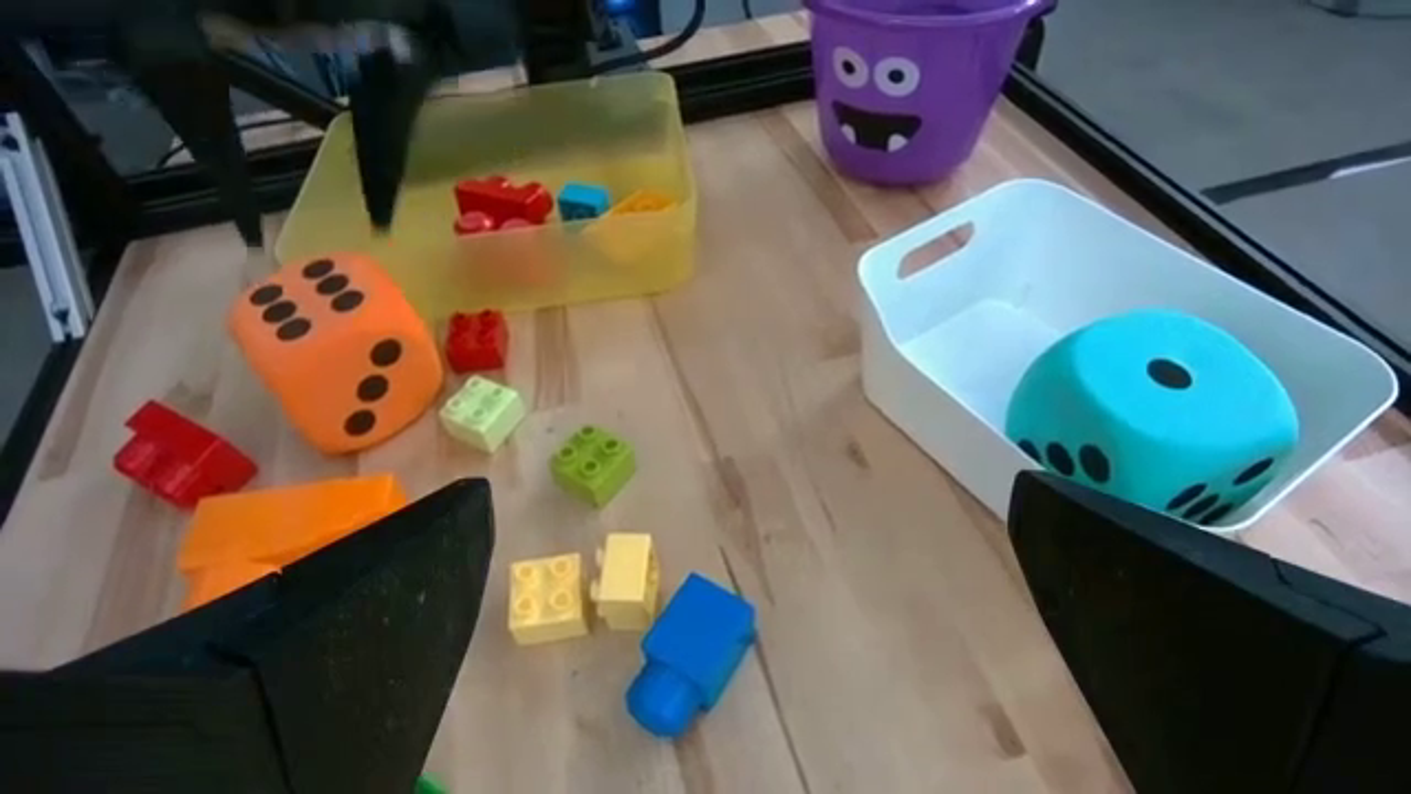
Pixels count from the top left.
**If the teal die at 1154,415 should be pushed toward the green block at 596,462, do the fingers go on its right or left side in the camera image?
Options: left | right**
right

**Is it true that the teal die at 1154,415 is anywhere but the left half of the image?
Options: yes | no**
yes

